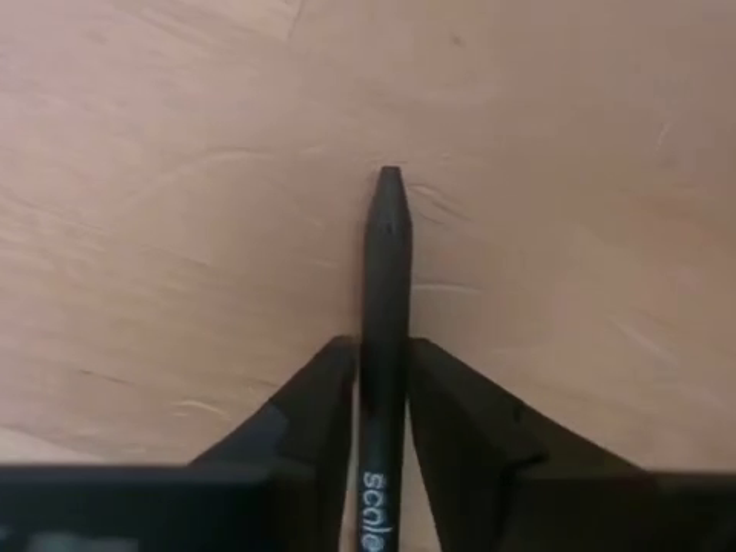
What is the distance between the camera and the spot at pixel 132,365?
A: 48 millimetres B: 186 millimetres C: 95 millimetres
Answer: C
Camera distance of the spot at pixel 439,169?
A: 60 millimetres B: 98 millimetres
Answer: B
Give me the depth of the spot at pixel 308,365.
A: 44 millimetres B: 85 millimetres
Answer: B
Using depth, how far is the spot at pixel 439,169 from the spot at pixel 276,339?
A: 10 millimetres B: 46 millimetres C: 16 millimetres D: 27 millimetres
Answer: B
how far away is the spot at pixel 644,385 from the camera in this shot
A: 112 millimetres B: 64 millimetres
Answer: A
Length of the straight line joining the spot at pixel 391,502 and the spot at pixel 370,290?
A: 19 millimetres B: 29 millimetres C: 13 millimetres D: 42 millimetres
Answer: D
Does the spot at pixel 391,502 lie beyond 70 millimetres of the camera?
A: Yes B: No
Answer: A
